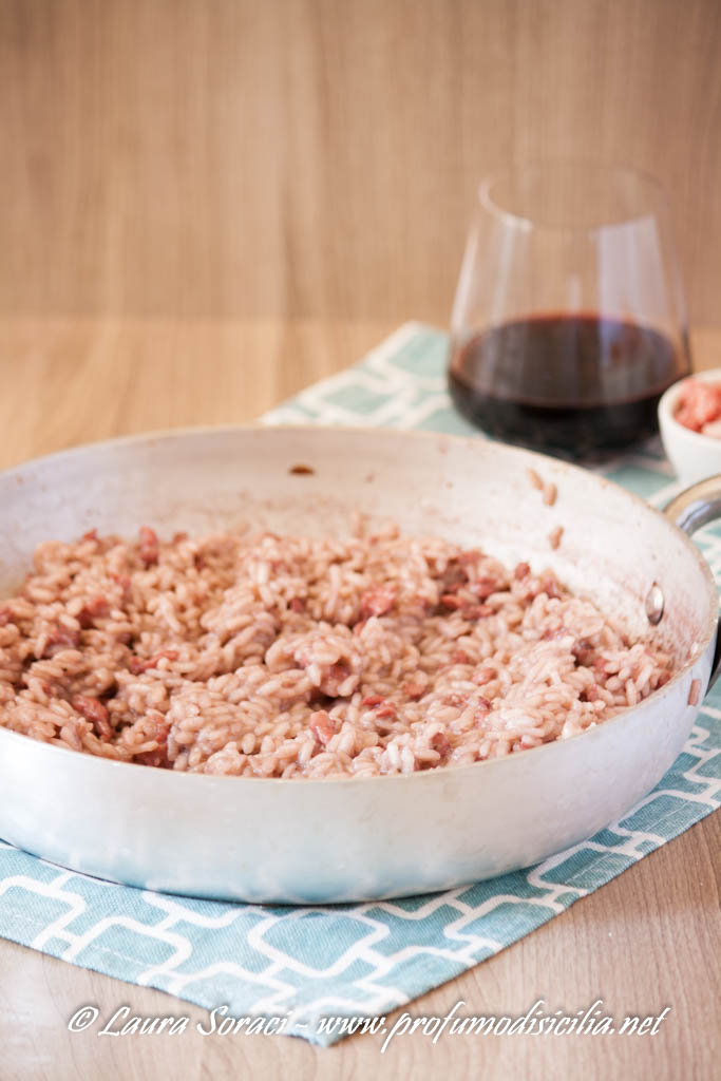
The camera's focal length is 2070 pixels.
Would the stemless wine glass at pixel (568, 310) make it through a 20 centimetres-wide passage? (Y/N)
Y
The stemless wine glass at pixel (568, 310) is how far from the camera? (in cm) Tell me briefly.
About 82.3 centimetres.
